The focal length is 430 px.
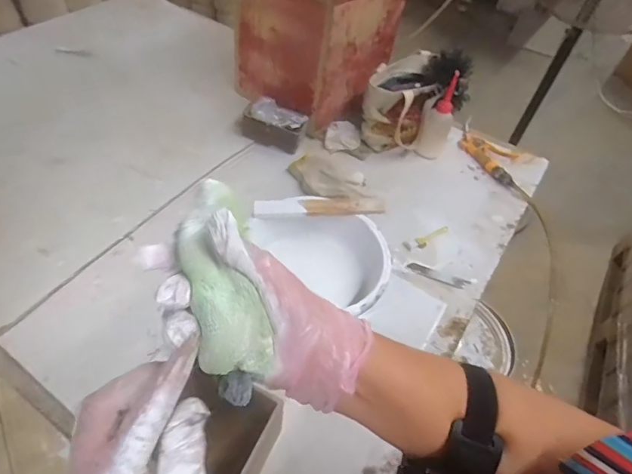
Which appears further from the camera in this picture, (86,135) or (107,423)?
(86,135)

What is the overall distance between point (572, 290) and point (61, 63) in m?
1.826

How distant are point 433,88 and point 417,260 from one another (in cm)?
38.3

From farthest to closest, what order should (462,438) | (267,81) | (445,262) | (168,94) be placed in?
1. (168,94)
2. (267,81)
3. (445,262)
4. (462,438)

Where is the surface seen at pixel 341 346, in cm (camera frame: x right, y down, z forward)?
(1.6, 6.9, 27.2)

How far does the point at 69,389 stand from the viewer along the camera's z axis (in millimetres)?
552

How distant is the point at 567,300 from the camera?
161.7 centimetres

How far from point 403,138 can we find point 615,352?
2.983 feet

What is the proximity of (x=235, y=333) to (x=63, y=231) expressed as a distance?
593 millimetres

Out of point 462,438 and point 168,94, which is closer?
point 462,438

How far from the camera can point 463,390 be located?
0.285 metres

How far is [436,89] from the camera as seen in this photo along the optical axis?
90.2 cm

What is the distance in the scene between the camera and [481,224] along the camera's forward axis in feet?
2.690

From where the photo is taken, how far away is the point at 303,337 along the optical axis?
266 mm

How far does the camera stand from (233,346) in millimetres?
233

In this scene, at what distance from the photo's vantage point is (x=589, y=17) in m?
1.291

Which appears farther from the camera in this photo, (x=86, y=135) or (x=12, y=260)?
(x=86, y=135)

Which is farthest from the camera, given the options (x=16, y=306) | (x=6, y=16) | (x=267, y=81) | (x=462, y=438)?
(x=6, y=16)

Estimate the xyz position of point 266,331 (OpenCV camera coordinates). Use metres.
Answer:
(-0.030, 0.058, 0.261)

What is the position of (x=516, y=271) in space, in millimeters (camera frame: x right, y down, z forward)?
(728, 125, 1578)

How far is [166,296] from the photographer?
0.235 m

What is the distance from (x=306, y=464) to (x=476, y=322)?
0.761 m

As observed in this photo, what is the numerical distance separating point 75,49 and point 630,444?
1.303 metres
